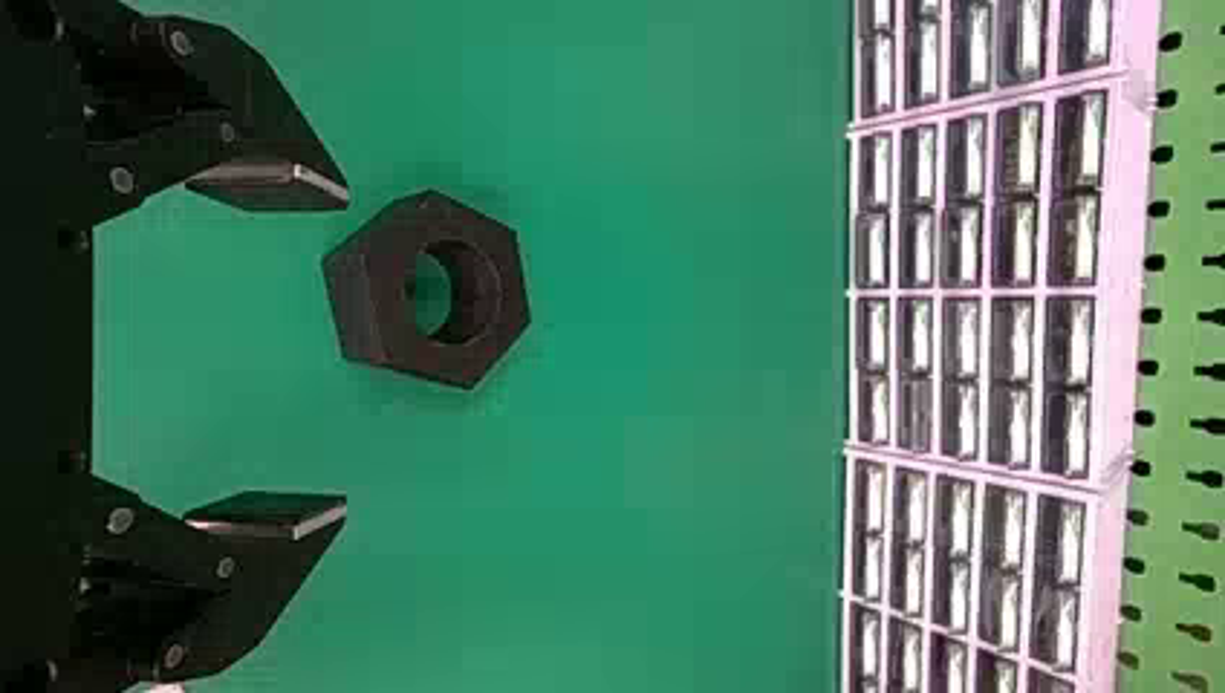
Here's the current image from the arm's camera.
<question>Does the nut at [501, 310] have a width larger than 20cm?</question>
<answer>no</answer>
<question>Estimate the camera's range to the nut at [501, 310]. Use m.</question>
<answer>0.316m, roughly.</answer>
